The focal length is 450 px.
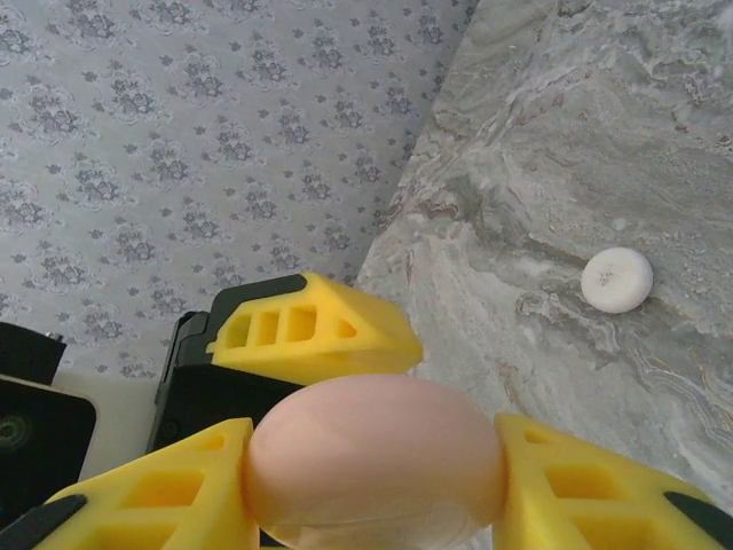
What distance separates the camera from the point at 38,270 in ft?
1.769

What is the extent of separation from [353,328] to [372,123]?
0.616 meters

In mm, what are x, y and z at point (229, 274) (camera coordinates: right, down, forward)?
(-200, -2, 646)

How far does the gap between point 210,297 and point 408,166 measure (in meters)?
0.344

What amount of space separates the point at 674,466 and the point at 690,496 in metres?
0.270

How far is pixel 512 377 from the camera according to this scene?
38.9 centimetres

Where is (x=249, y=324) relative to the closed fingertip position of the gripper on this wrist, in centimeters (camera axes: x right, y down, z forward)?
(-3.8, -2.0, 4.6)

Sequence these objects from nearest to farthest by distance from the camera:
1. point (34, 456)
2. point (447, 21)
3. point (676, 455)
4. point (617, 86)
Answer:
point (34, 456), point (676, 455), point (617, 86), point (447, 21)

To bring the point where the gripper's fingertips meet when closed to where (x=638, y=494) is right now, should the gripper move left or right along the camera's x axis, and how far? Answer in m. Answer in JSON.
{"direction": "right", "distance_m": 0.036}

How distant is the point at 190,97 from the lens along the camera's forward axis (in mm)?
565

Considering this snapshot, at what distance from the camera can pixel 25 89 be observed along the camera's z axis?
0.492 m

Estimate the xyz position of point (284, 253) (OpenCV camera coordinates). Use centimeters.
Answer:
(-12.6, -3.3, 67.5)

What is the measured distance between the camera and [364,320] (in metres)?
0.113

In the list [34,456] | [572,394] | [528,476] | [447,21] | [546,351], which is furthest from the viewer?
[447,21]

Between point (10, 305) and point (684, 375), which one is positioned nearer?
point (684, 375)

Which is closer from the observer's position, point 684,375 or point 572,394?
point 684,375

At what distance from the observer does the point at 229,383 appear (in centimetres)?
15.3

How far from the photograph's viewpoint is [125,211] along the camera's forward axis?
566mm

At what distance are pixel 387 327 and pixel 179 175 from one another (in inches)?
21.70

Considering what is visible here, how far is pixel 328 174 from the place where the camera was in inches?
26.44

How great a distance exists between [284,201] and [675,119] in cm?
47.5

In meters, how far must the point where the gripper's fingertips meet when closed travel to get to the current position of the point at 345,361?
0.028

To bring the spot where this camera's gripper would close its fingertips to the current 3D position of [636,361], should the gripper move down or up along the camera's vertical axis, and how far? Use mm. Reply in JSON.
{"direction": "down", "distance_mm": 25}

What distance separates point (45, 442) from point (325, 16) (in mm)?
637

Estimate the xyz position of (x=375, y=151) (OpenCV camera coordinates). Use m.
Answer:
(0.011, -0.192, 0.694)

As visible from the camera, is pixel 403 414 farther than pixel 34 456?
No

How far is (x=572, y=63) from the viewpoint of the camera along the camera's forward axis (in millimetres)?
453
